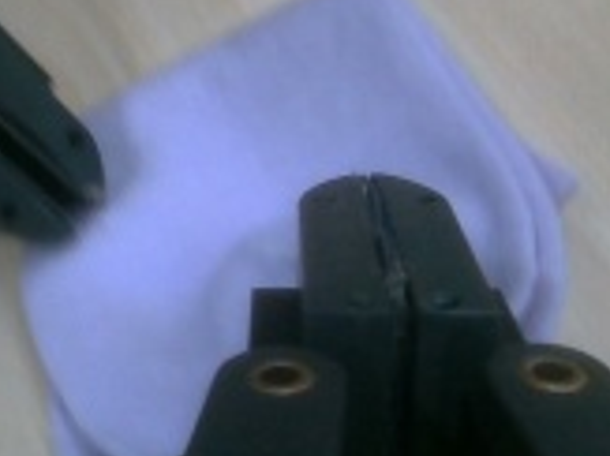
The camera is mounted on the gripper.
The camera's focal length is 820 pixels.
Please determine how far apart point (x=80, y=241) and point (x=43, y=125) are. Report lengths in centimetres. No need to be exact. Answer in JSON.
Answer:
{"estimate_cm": 2}
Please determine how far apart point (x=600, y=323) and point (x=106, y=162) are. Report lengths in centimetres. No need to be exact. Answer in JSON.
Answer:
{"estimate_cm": 9}
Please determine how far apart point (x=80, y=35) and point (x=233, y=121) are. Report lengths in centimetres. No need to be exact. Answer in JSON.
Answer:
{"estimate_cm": 5}
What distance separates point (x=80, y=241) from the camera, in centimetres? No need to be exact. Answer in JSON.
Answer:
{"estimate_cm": 15}
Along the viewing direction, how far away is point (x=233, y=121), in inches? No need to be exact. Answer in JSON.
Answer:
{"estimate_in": 6}
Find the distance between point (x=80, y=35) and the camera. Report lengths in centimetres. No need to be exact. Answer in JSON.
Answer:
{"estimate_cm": 17}
